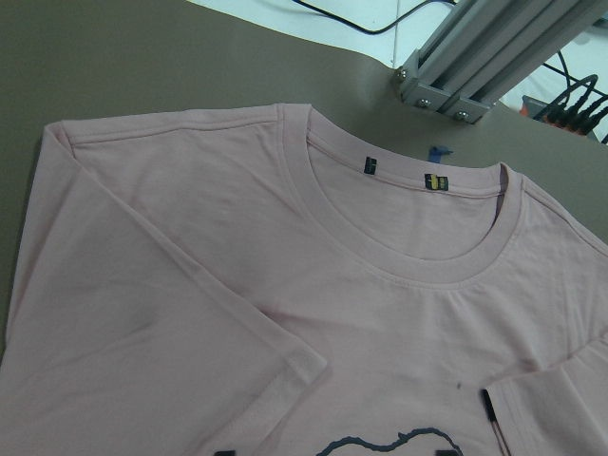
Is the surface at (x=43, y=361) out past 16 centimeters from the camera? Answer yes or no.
Yes.
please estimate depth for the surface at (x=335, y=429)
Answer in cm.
24.6
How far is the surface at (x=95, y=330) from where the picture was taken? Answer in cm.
22.6
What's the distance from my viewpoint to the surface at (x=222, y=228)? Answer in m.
0.263
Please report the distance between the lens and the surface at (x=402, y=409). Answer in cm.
26.1
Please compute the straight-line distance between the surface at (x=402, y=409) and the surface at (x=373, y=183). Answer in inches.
5.7
